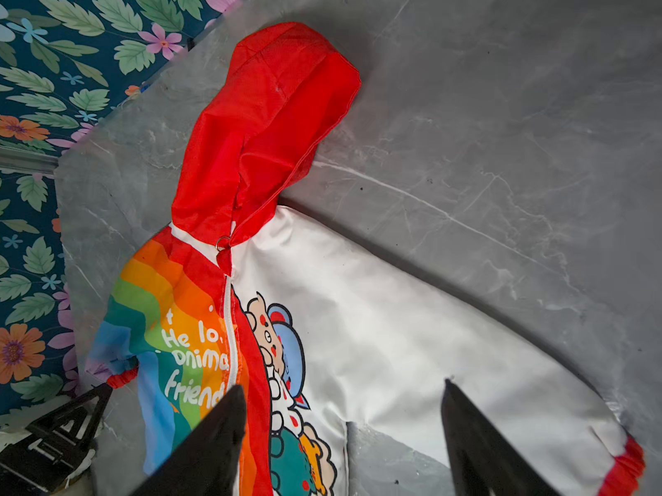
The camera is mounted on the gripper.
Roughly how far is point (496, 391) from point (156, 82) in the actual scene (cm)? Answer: About 59.8 cm, straight-line.
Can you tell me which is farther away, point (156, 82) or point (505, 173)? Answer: That's point (156, 82).
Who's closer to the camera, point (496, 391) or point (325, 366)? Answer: Closer: point (496, 391)
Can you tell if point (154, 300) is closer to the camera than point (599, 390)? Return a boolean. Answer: False
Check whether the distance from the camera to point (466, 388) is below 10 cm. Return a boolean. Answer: False
